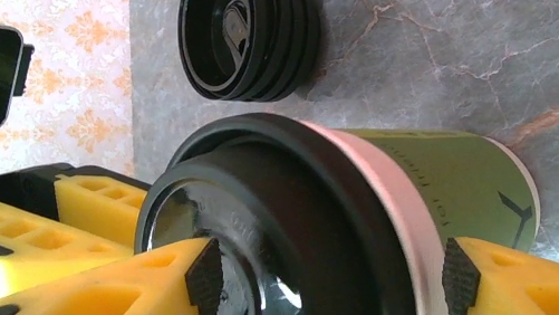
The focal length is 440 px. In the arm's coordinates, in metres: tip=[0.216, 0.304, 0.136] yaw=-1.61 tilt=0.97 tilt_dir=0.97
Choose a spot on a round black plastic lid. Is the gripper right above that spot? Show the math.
Round black plastic lid: at (271, 220)
Going straight down, the gripper lands at: (332, 257)
Error right in the image ≈ -0.009 m
Error up in the image ≈ 0.008 m
Image right, in the arm's axes = (cos(yaw), sin(yaw)) = (cos(-1.61), sin(-1.61)) = (-0.039, -0.999)
Image up, in the arm's axes = (-sin(yaw), cos(yaw)) = (0.999, -0.039)
Move = error right · image right + error up · image up = -0.009 · (-0.039, -0.999) + 0.008 · (0.999, -0.039) = (0.008, 0.009) m
New position = tip + move = (0.216, 0.304) + (0.008, 0.009) = (0.224, 0.313) m
Length of the move = √(0.008² + 0.009²) = 0.012 m
Lined up (within 0.02 m)? 0.012 < 0.02, so yes
